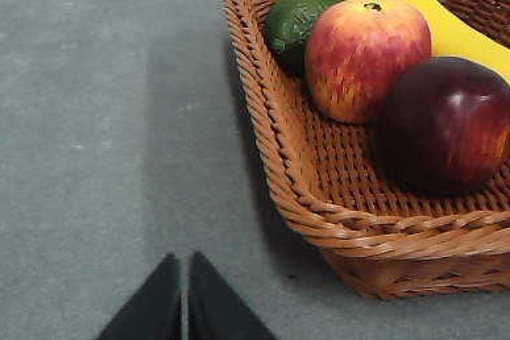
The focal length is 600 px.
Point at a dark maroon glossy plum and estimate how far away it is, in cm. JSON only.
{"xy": [446, 124], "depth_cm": 26.8}
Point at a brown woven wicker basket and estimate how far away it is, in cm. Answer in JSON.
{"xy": [372, 240], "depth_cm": 21.0}
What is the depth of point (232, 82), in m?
0.43
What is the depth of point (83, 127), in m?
0.39
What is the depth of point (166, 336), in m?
0.09
